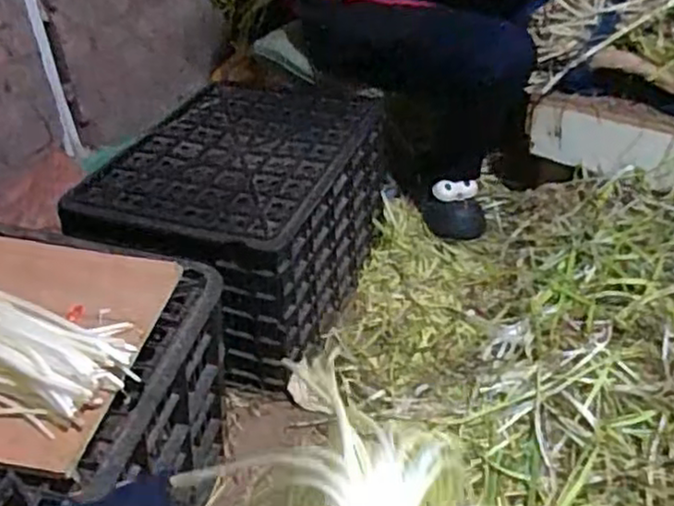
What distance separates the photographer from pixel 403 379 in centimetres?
103.6

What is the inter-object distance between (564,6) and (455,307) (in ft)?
2.114

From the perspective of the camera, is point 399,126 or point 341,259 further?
point 399,126

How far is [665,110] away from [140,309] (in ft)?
3.063

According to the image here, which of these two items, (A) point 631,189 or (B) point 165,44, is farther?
(B) point 165,44

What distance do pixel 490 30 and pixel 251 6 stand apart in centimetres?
81.8

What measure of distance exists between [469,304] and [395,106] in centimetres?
52.1

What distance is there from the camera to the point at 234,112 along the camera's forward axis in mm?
1219

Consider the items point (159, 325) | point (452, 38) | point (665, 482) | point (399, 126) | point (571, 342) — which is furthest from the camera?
point (399, 126)

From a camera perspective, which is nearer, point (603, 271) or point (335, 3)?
point (603, 271)

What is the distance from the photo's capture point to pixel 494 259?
1.257m

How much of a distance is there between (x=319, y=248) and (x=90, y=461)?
0.521 m

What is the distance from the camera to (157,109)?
1771 millimetres

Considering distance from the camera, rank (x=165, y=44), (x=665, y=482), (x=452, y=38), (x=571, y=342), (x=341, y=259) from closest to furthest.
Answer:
(x=665, y=482) < (x=571, y=342) < (x=341, y=259) < (x=452, y=38) < (x=165, y=44)

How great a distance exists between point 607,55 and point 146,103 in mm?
1090

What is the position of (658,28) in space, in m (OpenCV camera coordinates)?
(0.566, -0.396, 1.224)

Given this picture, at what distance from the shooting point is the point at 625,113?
1.213 metres

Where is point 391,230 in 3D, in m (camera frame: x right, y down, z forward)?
(0.106, -0.044, 1.343)

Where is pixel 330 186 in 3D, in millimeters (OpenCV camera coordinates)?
(-9, -99, 1045)

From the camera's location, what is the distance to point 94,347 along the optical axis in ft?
2.079

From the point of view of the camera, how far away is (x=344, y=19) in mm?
1368

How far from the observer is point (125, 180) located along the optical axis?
3.339ft

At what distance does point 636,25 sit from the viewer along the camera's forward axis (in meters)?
1.223
